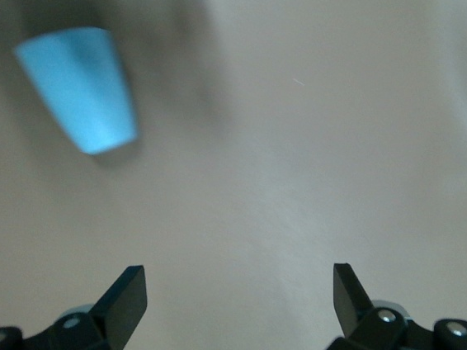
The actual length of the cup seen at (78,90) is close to 11.1cm.
